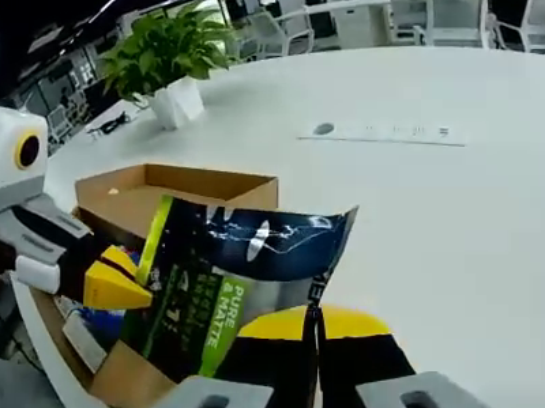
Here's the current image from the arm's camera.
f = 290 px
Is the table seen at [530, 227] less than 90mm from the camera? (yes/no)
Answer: No
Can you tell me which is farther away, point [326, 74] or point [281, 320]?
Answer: Point [326, 74]
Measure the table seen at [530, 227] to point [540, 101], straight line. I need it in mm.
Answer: About 368mm
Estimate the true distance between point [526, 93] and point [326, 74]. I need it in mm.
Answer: About 535mm
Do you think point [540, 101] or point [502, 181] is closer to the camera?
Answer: Point [502, 181]
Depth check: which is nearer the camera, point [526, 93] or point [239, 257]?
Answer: Point [239, 257]
